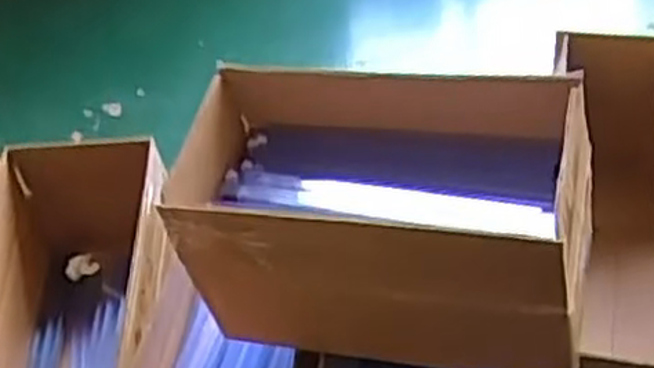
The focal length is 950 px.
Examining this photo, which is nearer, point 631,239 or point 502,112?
point 502,112

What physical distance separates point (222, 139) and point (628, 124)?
76.8 cm

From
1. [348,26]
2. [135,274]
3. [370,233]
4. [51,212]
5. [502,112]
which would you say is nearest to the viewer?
[370,233]

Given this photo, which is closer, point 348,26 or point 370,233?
point 370,233

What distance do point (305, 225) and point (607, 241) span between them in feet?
2.529

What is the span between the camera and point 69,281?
5.619ft

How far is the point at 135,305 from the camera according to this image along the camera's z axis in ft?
4.697

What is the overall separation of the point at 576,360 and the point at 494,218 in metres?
0.219

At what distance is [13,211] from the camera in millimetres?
1621

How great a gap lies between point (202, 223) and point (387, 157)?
296 millimetres

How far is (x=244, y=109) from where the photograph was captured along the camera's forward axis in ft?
4.230

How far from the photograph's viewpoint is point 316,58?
2.517 metres

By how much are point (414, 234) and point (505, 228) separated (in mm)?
177

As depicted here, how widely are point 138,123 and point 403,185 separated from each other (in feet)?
3.663

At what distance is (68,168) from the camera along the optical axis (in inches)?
64.29

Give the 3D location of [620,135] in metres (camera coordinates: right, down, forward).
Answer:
(0.511, -0.084, 1.643)

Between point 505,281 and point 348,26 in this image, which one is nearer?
point 505,281

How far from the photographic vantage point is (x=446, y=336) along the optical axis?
3.861 ft

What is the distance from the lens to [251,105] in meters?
1.286

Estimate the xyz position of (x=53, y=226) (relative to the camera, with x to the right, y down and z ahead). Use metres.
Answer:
(-0.492, 0.077, 1.737)

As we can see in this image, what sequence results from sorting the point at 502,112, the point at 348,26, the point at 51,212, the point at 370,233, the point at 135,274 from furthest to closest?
the point at 348,26
the point at 51,212
the point at 135,274
the point at 502,112
the point at 370,233

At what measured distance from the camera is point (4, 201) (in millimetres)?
1600

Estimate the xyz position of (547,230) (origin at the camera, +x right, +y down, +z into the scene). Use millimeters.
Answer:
(268, 57, 1154)
